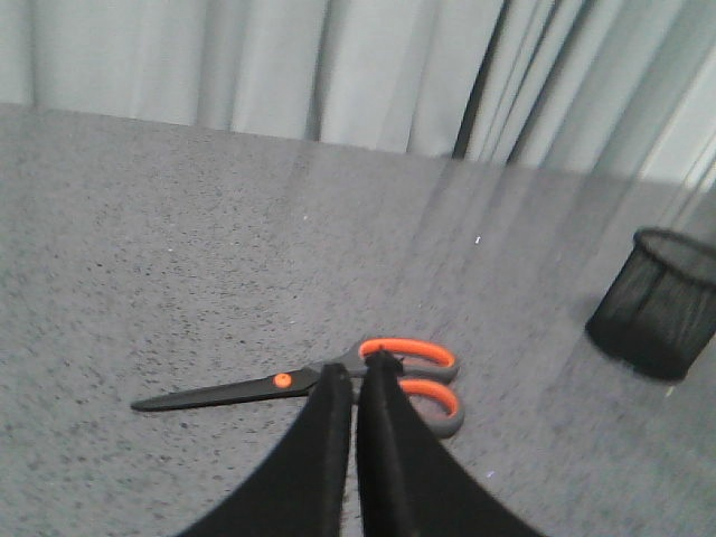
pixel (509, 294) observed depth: 49 centimetres.
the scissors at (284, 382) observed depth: 31 centimetres.
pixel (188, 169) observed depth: 51 centimetres.
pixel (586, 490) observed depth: 32 centimetres.
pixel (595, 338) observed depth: 45 centimetres.
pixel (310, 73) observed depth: 63 centimetres.
